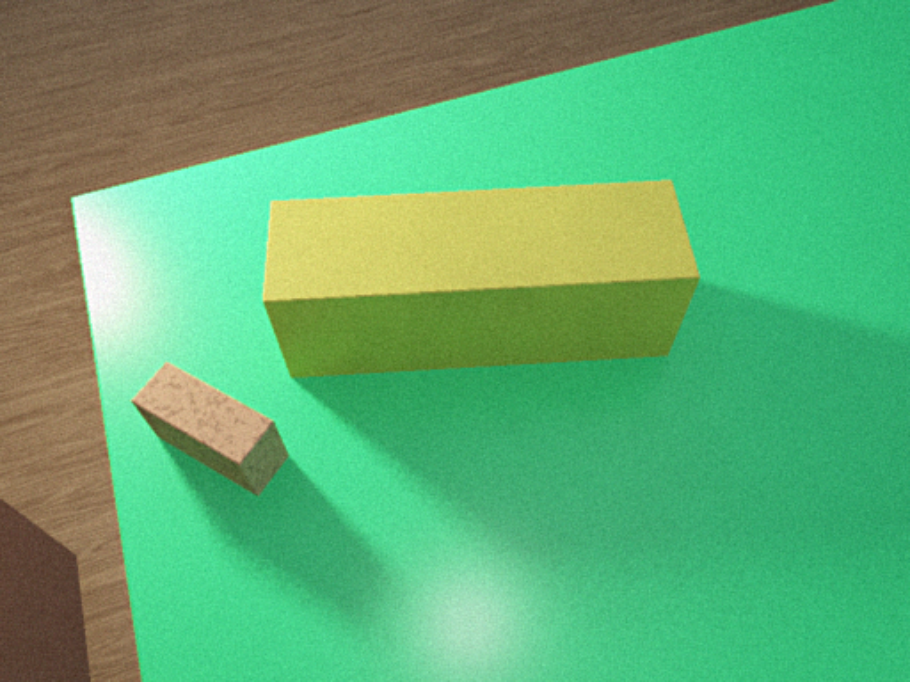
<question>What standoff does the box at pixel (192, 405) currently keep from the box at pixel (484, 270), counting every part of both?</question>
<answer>4.6 cm</answer>
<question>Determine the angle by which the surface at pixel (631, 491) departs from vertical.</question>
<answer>90 deg</answer>
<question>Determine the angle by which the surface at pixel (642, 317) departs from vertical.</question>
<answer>0 deg</answer>
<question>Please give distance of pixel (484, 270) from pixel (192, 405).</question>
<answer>18.8 cm</answer>
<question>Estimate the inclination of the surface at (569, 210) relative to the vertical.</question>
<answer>90 deg</answer>
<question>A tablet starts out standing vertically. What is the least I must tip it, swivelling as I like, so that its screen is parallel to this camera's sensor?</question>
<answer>57 deg</answer>
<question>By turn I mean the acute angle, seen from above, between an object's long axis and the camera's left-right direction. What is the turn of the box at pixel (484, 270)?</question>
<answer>4 deg</answer>
